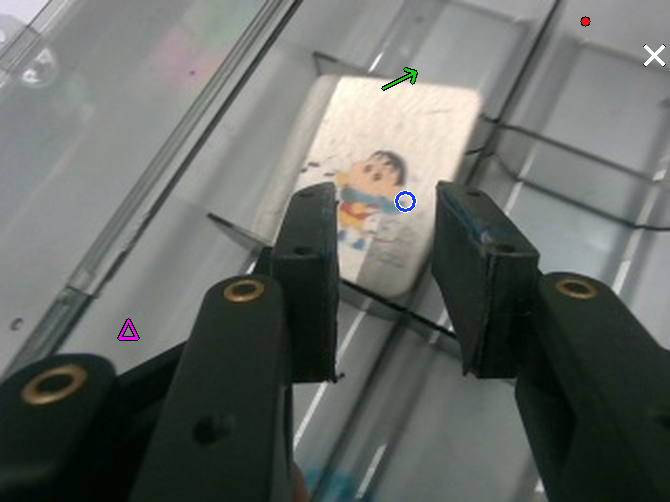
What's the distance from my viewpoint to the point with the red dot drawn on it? 6.2 in
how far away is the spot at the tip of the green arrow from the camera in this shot 6.3 in
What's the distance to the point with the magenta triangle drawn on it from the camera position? 5.8 in
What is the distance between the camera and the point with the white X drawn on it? 5.9 in
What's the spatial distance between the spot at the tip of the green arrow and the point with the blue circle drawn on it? 2.7 in
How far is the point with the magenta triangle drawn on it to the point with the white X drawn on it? 7.8 in
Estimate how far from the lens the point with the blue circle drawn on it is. 4.5 in
